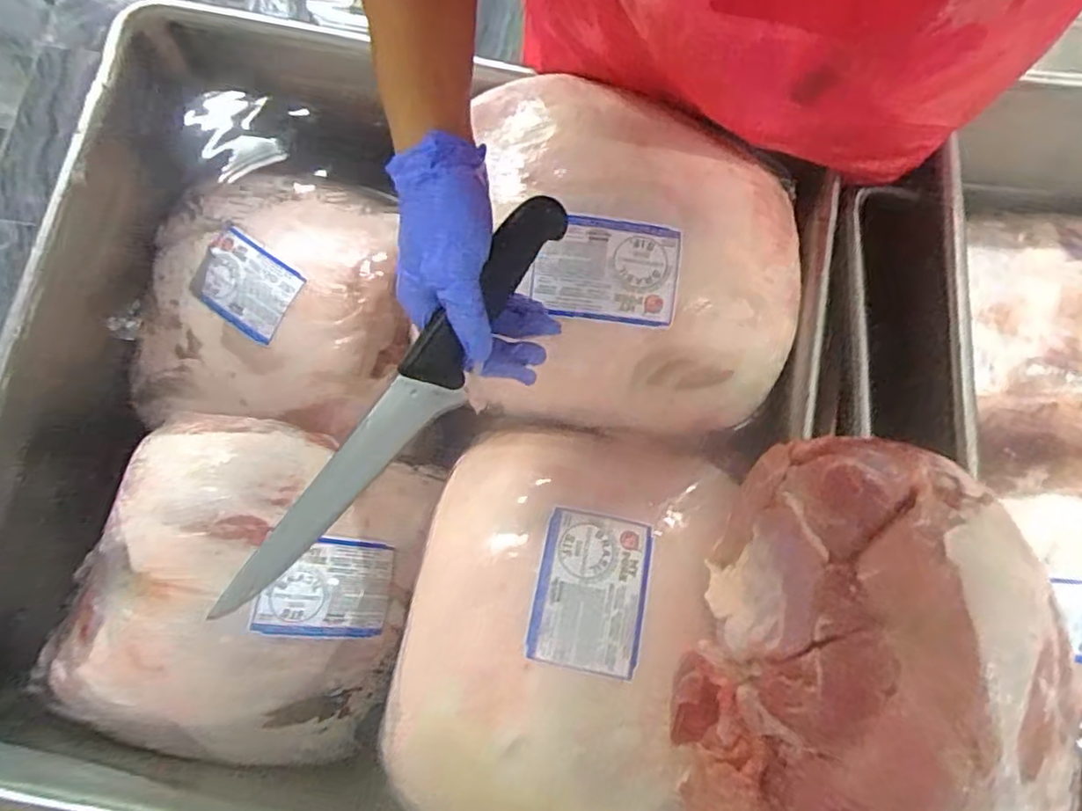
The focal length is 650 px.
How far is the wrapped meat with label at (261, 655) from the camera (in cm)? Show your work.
Opposite edges: (280, 421), (184, 757)
Physical size ≈ 28.0 cm
Apparent size = sqrt((280 - 184)^2 + (757 - 421)^2) = 349 px
Depth = focal length * physical size / apparent size = 650 * 28.0 / 349 = 52.1 cm
